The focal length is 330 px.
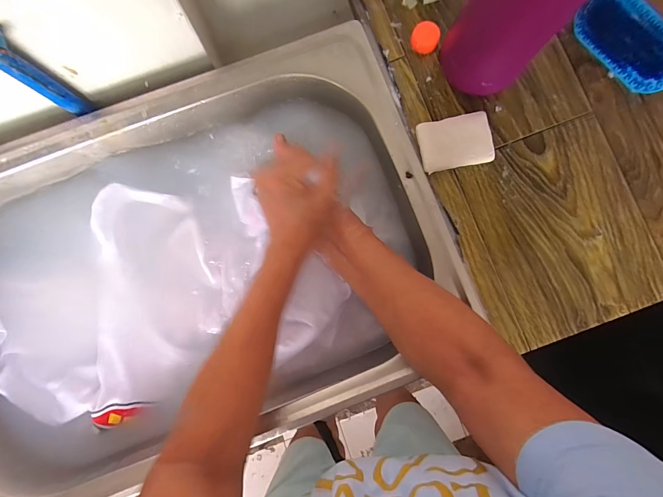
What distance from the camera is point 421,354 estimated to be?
315 millimetres

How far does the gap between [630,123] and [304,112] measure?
14.87 inches

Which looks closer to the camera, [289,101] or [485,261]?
[485,261]

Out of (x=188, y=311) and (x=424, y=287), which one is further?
(x=188, y=311)

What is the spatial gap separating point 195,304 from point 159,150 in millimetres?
201

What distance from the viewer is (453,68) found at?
365 millimetres

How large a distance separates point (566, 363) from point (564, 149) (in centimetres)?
61.2

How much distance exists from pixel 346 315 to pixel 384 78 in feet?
0.923

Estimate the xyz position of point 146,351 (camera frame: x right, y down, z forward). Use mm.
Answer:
(-224, 125, 397)

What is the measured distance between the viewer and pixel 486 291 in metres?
0.357

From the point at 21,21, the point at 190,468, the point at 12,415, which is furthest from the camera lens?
the point at 12,415

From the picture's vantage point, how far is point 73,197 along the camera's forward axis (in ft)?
1.323

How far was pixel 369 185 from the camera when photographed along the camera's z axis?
0.423 meters

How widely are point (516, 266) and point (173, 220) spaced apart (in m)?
0.409

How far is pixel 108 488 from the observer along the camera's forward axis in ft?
1.171

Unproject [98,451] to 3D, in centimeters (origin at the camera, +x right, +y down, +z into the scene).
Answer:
(-27.4, 23.9, 38.5)

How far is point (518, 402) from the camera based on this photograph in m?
0.234

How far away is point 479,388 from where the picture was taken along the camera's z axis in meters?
0.268

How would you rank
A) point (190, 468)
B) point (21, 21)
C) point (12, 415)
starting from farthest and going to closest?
point (12, 415) → point (21, 21) → point (190, 468)

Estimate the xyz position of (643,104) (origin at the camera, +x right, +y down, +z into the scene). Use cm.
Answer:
(35.4, -16.3, 37.2)

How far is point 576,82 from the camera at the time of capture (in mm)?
376

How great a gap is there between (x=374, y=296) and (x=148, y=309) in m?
0.281

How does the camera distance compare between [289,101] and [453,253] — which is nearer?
[453,253]
